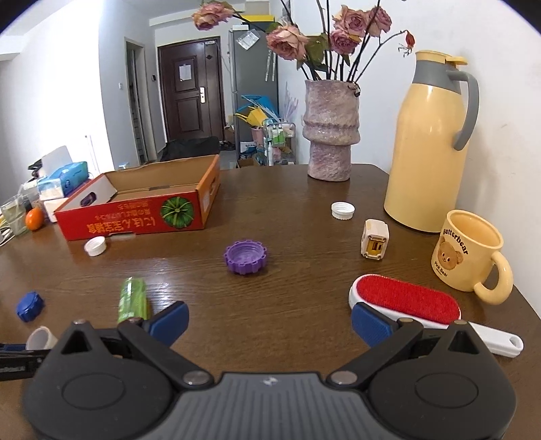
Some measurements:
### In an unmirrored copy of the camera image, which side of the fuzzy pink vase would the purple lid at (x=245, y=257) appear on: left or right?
left

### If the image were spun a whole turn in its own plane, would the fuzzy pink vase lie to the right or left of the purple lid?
right

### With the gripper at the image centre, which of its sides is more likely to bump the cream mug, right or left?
right

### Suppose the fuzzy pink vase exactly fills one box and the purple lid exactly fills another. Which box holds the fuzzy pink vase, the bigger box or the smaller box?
the bigger box

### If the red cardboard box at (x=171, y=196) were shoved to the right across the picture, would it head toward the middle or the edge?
the middle

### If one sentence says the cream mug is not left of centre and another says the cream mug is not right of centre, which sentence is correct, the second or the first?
the first

